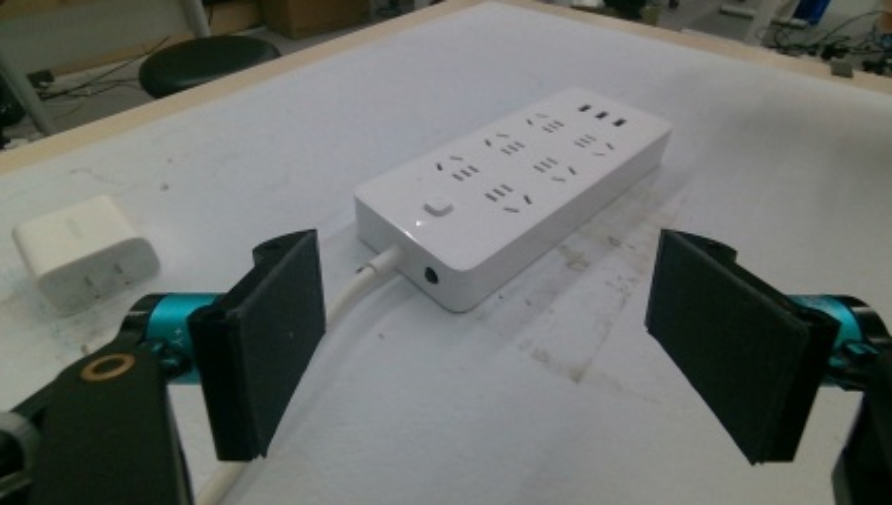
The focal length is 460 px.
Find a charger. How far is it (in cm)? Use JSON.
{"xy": [87, 257], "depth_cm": 20.9}
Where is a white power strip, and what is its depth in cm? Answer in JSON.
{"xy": [478, 205], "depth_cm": 24.0}
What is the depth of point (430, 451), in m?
0.175
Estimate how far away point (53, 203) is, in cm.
27.9
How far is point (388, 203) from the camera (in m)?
0.238
